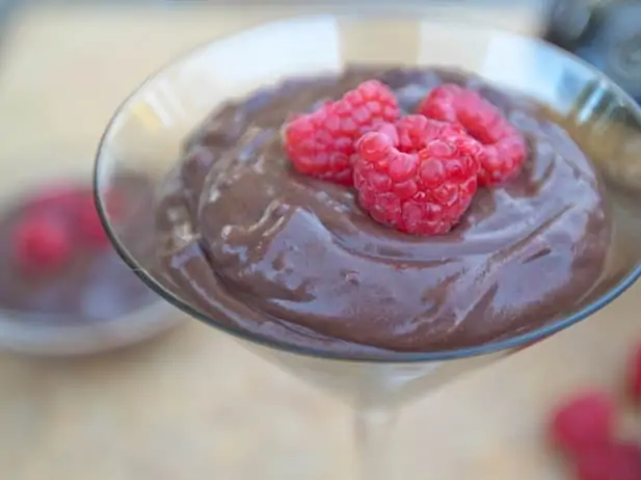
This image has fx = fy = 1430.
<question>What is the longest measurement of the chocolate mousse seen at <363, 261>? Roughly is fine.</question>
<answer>~8 centimeters</answer>
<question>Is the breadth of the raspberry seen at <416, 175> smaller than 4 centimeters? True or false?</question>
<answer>true</answer>
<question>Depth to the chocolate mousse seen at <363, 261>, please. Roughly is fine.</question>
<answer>~23 centimeters</answer>
